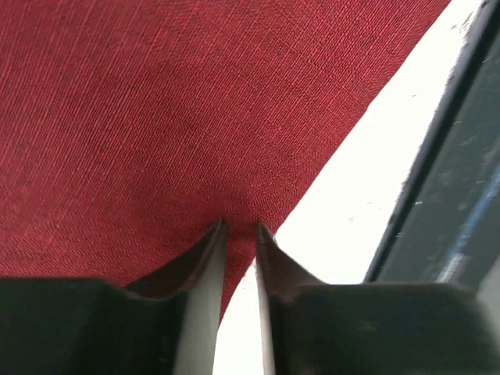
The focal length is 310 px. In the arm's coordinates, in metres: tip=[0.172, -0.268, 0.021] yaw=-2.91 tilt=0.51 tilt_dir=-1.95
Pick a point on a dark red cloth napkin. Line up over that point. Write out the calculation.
Dark red cloth napkin: pixel (158, 119)
Where the gripper would land: (239, 229)
Gap right in the image ≈ -0.031 m
Gap up in the image ≈ 0.057 m
Image right, in the arm's axes = (cos(yaw), sin(yaw)) = (cos(-2.91), sin(-2.91)) = (-0.973, -0.230)
Image up, in the arm's axes = (-sin(yaw), cos(yaw)) = (0.230, -0.973)
Move = gap right × image right + gap up × image up = -0.031 × (-0.973, -0.230) + 0.057 × (0.230, -0.973) = (0.043, -0.048) m
Goal = tip + move = (0.172, -0.268) + (0.043, -0.048) = (0.215, -0.316) m
Length of the move = √(0.043² + (-0.048)²) = 0.064 m
Lined up before moving (within 0.02 m)? 0.064 ≥ 0.02, so no
